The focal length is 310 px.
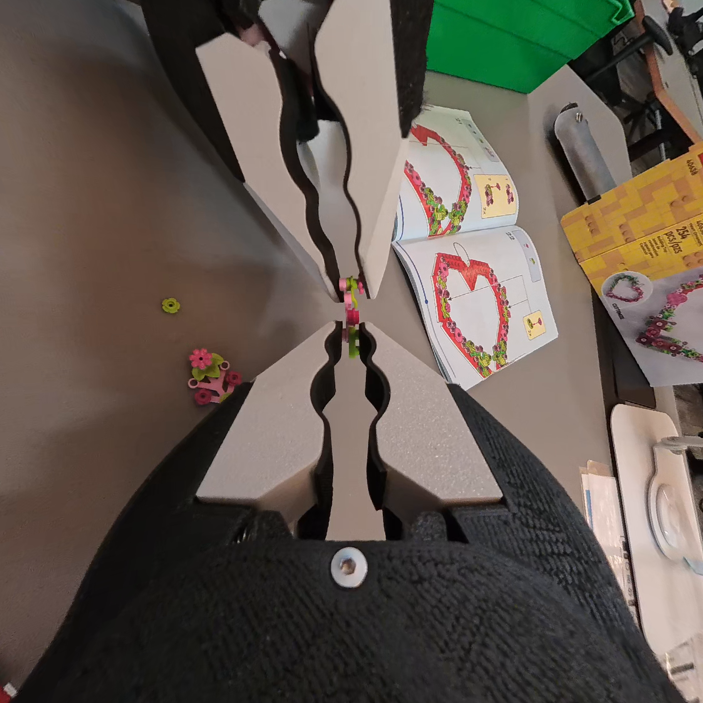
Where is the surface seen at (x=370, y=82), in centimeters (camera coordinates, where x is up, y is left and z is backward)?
(8.8, -0.7, -10.2)

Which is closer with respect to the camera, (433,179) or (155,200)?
(155,200)

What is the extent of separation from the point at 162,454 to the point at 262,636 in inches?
4.84

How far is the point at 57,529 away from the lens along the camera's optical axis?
0.121 m

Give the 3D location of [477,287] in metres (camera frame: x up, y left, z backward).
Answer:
(0.054, -0.108, -0.261)

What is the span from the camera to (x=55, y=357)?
0.131 meters

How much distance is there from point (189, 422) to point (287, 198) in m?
0.111

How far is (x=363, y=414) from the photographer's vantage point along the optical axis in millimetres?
194

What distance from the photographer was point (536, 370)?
0.288 meters

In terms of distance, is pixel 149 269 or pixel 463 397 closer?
pixel 463 397

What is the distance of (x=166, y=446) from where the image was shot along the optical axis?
0.468ft

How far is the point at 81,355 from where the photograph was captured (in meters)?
0.135

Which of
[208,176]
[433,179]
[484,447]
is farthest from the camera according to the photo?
[433,179]

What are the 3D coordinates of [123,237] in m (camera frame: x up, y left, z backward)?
(0.056, 0.111, -0.152)

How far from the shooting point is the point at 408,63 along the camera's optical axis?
0.098m

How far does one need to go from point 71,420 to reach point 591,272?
0.481 meters

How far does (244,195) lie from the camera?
0.612ft

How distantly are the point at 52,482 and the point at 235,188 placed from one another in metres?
0.169

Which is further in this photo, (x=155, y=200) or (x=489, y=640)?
(x=155, y=200)

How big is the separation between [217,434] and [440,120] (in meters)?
0.334

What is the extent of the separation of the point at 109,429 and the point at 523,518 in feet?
0.514

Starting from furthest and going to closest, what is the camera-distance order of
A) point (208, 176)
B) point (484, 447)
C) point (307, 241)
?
point (208, 176) > point (307, 241) > point (484, 447)

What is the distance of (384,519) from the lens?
18.5cm
